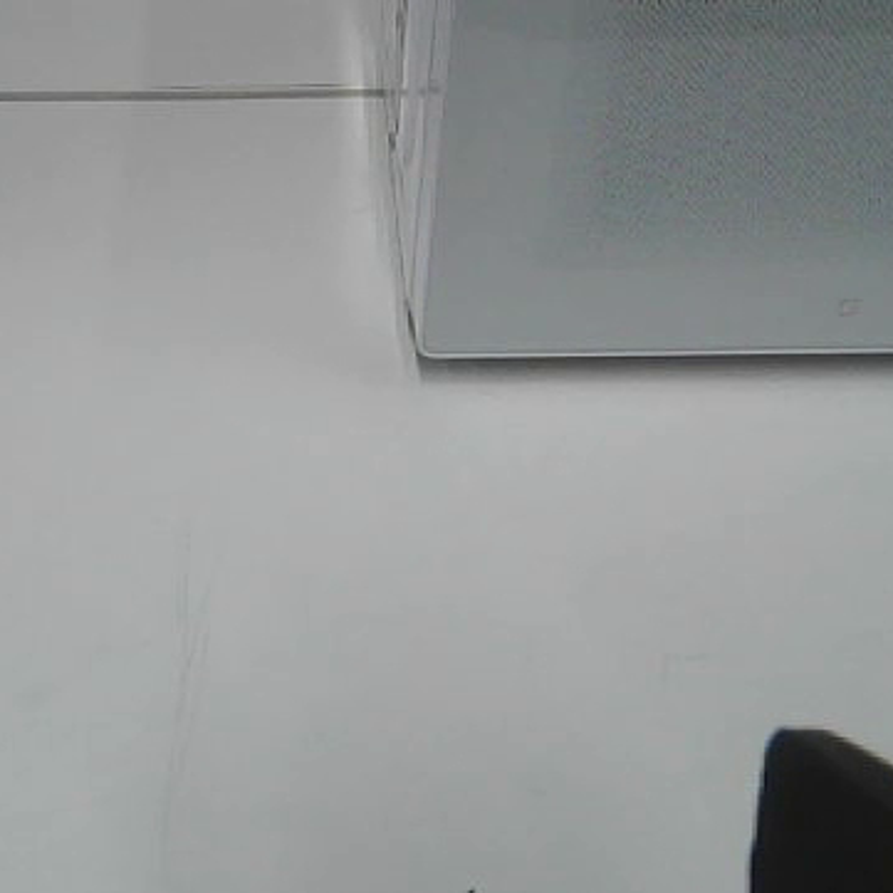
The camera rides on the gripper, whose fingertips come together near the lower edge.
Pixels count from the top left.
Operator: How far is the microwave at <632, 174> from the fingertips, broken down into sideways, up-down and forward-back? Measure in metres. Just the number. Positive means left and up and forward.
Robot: (-0.136, 0.037, 0.375)
